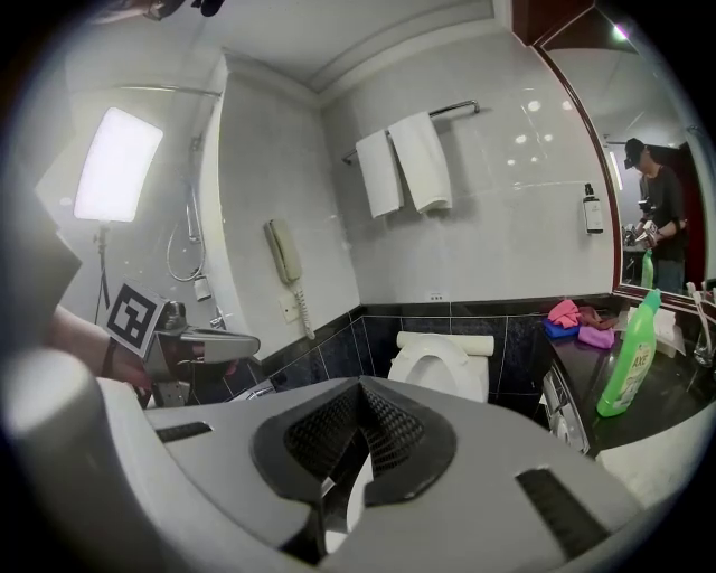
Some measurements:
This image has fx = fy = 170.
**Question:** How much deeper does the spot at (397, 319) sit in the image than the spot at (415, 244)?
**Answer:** About 141 millimeters

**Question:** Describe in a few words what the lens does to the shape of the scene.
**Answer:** Strong fisheye distortion, dark corners

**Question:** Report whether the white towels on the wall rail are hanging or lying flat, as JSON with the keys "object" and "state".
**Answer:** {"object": "white towels", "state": "hanging"}

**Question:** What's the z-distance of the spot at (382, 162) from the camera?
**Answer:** About 569 millimeters

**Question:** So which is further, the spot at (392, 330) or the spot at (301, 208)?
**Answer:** The spot at (392, 330)

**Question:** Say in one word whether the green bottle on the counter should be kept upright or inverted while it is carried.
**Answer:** Upright

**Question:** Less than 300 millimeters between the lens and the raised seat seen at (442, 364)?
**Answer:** Nope

